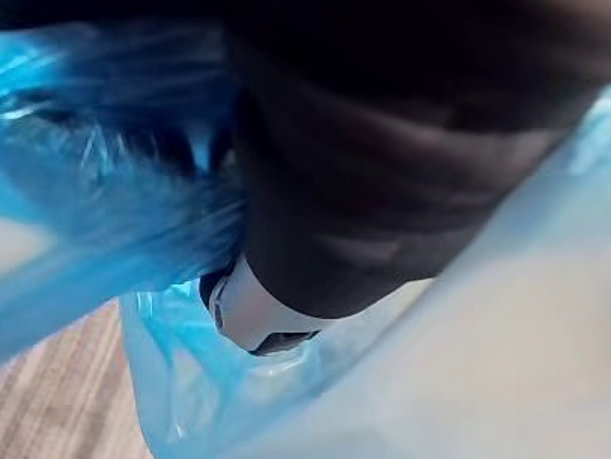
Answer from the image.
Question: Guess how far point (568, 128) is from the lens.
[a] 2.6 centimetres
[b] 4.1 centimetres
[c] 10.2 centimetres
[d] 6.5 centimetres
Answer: d

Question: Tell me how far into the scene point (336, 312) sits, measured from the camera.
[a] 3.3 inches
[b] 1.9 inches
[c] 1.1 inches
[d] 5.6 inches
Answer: a

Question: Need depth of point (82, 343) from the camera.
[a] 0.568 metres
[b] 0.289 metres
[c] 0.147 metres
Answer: a

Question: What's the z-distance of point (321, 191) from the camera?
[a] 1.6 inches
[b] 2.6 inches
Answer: b

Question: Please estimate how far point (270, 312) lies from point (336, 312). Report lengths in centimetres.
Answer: 1.2 centimetres.

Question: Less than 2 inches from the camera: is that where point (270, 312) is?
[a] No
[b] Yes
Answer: a

